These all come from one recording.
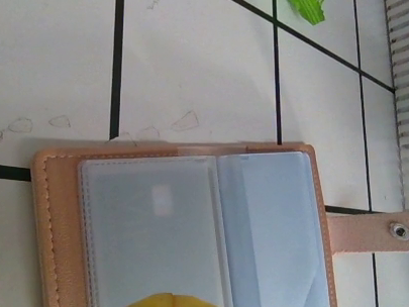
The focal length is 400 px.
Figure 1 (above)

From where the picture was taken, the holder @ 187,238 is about 14.5 centimetres away.
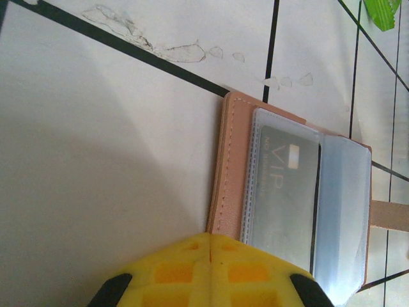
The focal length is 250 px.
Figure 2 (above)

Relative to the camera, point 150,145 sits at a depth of 8.3 centimetres.
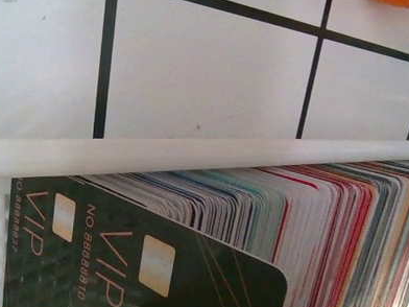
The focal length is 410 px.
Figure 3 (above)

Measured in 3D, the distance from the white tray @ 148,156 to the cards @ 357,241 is 8.1 centimetres.
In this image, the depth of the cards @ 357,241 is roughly 14.0 centimetres.
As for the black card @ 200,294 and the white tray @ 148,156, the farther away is the white tray.
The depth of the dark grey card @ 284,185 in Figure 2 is 11.3 centimetres.
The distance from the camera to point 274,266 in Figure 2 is 6.8 centimetres.
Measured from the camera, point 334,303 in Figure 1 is 21.5 centimetres away.
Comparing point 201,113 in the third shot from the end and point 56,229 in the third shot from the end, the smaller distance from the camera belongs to point 56,229 in the third shot from the end.
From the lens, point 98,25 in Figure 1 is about 14.3 centimetres away.
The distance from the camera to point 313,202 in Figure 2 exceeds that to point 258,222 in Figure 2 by 2.6 centimetres.
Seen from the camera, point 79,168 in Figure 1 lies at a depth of 12.1 centimetres.
